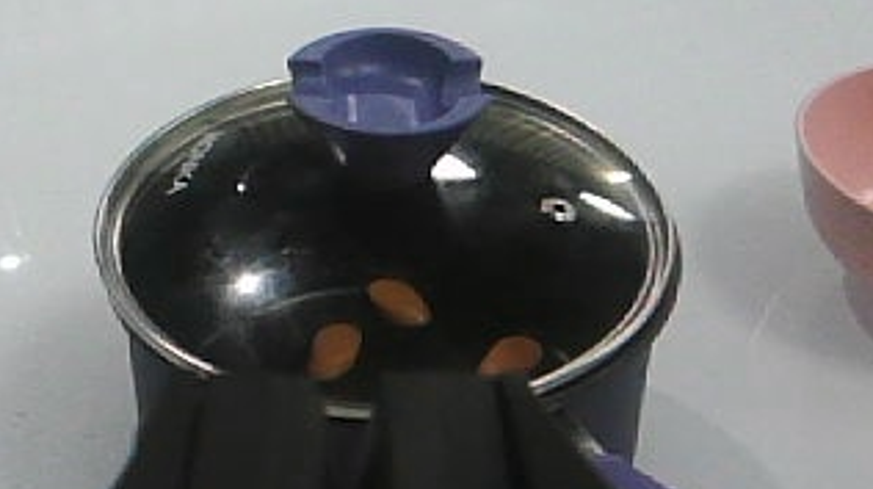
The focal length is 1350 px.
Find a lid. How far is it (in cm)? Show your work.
Pixel: (272, 252)
Endpoints: (101, 258), (649, 184)
Size in the image = √((649 − 101)² + (258 − 184)²) = 553 px
True size ≈ 16.8 cm
Distance = focal length × true size / size in the image = 1350 × 16.8 / 553 = 41.0 cm
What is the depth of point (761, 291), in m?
0.518
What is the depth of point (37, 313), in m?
0.514
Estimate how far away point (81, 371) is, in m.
0.485
